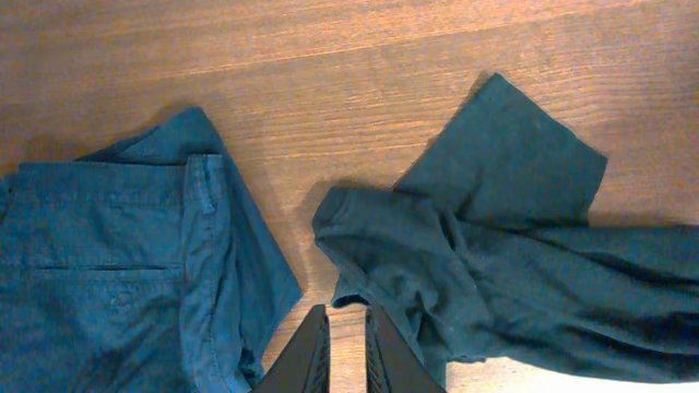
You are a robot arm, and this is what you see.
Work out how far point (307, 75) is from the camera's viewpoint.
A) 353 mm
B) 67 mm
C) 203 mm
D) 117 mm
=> A
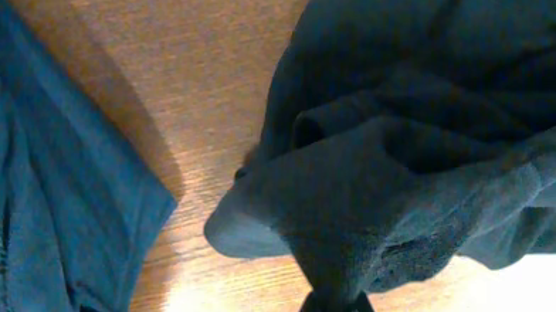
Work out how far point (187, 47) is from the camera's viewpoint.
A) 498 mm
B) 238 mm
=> B
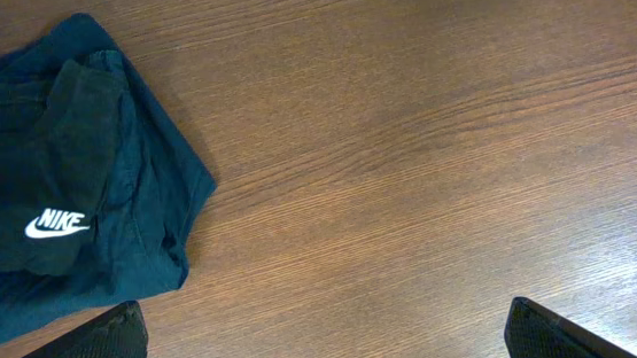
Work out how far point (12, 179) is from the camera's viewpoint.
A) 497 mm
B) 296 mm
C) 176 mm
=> B
